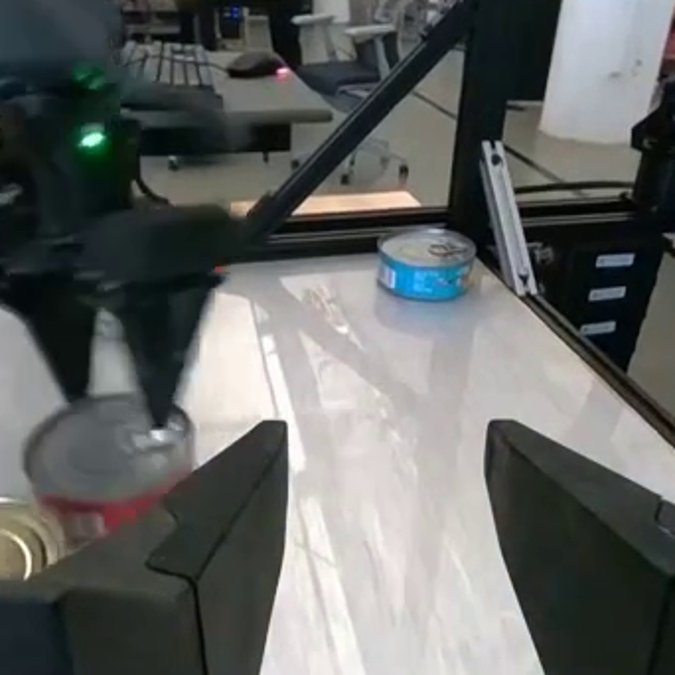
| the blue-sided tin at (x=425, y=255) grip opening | 0.081 m |
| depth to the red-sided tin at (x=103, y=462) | 0.281 m |
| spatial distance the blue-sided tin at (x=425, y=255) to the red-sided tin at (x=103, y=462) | 0.359 m |
